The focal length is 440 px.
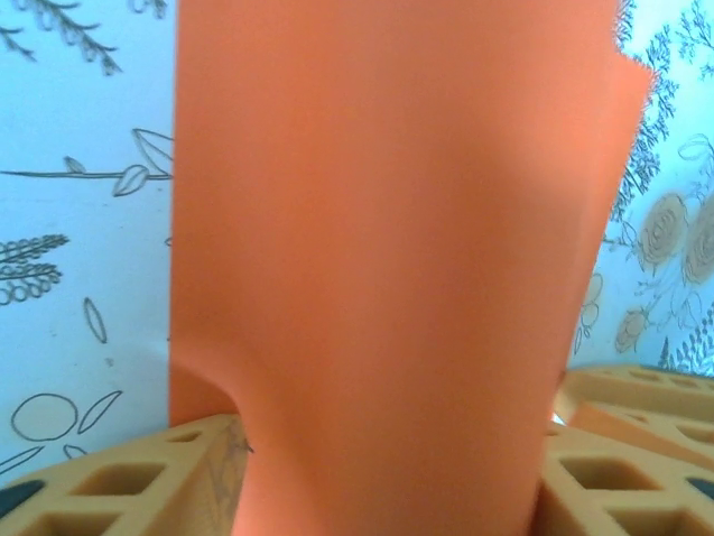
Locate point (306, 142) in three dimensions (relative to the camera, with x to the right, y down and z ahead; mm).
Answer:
(-9, -21, 75)

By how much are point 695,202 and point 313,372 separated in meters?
0.169

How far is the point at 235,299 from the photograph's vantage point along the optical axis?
83mm

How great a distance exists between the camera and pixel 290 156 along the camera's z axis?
77 millimetres

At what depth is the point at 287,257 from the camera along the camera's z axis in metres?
0.081

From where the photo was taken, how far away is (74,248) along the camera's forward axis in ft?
0.228

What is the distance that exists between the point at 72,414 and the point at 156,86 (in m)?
0.058

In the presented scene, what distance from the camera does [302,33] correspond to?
0.071 meters

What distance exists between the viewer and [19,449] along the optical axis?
73mm

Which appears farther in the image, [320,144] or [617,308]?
[617,308]

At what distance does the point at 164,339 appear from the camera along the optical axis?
0.265ft

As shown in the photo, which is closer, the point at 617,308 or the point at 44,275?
the point at 44,275

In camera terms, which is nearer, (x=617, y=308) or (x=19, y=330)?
(x=19, y=330)

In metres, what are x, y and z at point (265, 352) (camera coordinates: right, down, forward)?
(-0.018, 0.017, 0.086)

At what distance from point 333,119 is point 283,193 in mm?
16

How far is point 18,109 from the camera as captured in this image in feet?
0.202

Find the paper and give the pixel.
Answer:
(390, 224)
